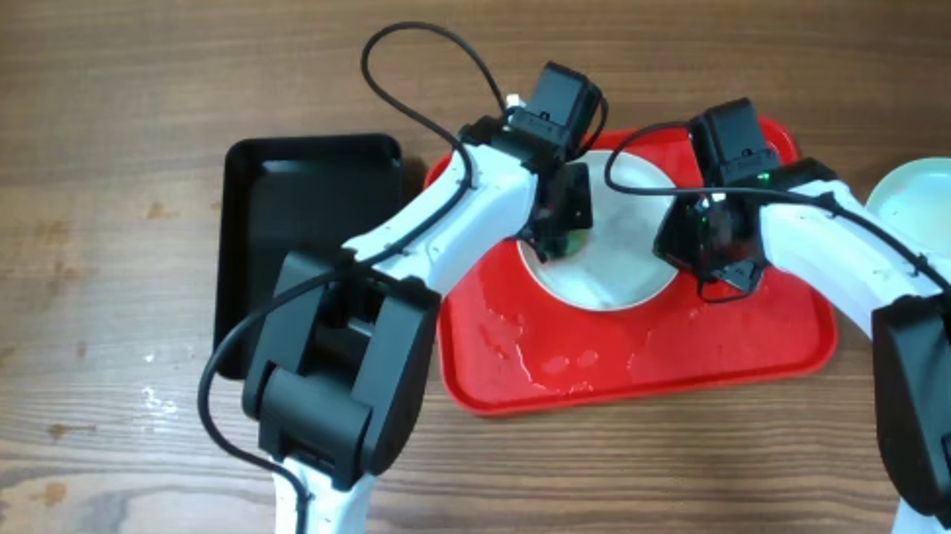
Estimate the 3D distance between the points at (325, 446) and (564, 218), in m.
0.395
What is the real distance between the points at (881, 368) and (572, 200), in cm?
41.5
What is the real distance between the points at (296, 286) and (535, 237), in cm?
37.7
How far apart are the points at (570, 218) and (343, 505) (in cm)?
38.8
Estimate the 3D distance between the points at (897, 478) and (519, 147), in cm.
35.0
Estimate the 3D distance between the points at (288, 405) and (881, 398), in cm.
34.7
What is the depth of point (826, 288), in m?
0.611
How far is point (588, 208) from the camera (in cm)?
85.5
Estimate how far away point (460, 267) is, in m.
0.598
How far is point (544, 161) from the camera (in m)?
0.665
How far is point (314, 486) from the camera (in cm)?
56.1
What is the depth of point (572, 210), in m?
0.856
